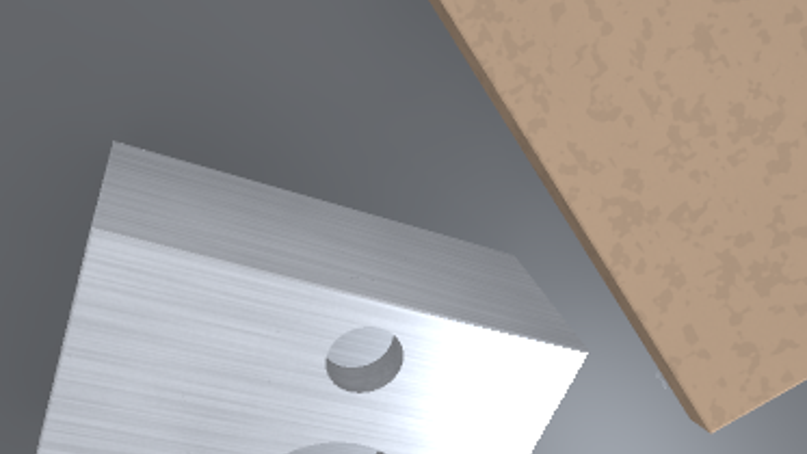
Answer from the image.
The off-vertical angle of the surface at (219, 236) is 0 degrees.
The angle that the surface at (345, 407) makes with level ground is 0 degrees.
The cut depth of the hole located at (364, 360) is 1.0 cm.
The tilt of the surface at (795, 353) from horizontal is 30 degrees.
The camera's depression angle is 62 degrees.
